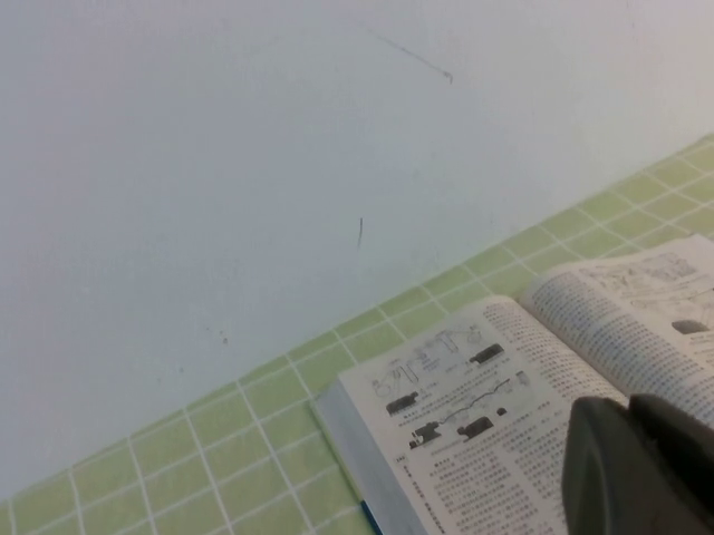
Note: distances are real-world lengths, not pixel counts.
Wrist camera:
| pixel [96, 458] ↔ pixel [661, 265] distance | 53 centimetres |
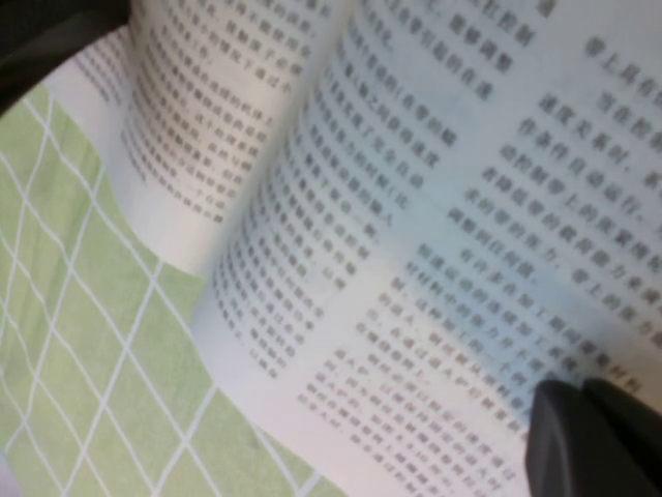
| pixel [74, 465] ↔ pixel [289, 40] distance | 27 centimetres |
